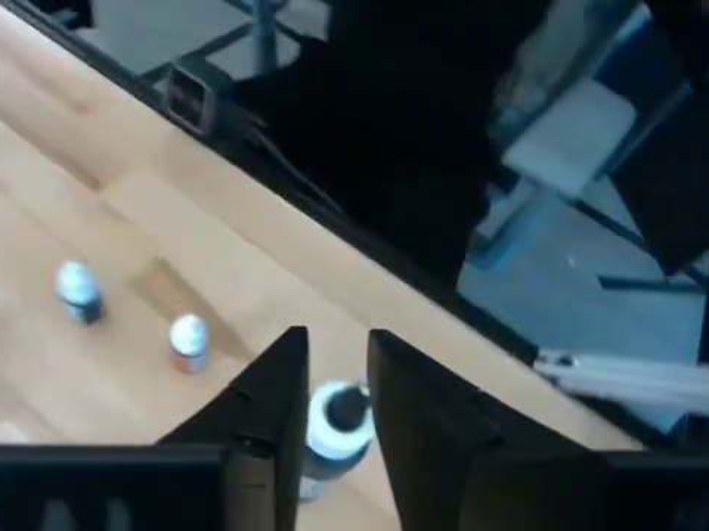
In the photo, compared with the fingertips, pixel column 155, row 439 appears lower.
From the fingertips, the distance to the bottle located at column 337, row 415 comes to 7 cm.
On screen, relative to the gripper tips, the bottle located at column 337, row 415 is lower.
